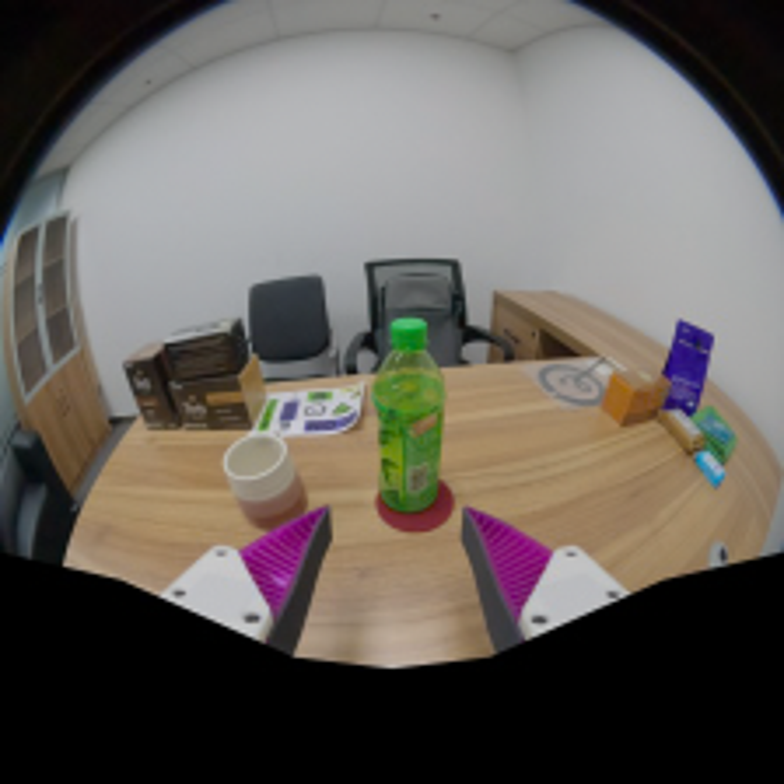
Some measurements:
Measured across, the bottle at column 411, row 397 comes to 5.5 centimetres.
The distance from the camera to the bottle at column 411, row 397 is 25.5 centimetres.
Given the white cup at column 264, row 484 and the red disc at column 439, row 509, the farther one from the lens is the red disc.
